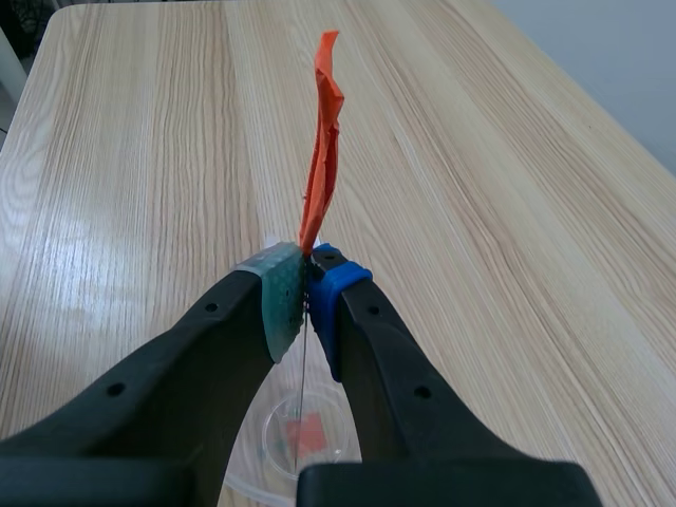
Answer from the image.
> Distance from camera: which is greater, the spot at pixel (x=277, y=456) or the spot at pixel (x=616, y=27)? Tell me briefly.
That's the spot at pixel (x=616, y=27).
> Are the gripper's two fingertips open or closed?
Closed
> How far from the spot at pixel (x=277, y=456) is the spot at pixel (x=392, y=151)? No need to be exact. Tell me briefly.
Best guess: 28 centimetres.
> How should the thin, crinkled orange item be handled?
Hold it gently but securely so it doesn't tear or crumple further.
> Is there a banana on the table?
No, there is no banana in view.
> Taking the spot at pixel (x=425, y=174) as the reference, how far behind it is the spot at pixel (x=544, y=132) in depth? No need to be exact. Tell me briefly.
Estimated 6 centimetres.
